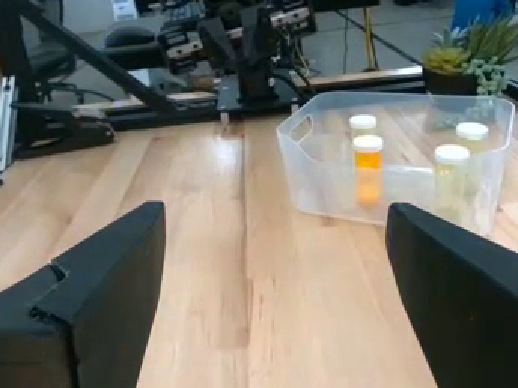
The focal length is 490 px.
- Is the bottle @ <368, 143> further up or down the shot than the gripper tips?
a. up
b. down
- a.
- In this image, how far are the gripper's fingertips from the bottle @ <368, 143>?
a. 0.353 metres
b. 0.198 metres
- a.
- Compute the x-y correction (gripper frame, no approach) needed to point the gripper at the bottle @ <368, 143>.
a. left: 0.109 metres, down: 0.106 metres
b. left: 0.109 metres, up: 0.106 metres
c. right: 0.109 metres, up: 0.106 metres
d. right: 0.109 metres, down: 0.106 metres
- d.
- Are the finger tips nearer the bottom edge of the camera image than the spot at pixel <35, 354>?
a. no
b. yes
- a.
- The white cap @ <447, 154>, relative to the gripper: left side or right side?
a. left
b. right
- b.
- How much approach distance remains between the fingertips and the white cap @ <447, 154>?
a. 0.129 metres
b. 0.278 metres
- b.
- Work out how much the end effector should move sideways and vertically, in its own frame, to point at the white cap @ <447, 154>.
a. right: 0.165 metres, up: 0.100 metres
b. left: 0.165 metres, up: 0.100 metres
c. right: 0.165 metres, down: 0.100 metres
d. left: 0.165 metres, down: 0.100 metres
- c.
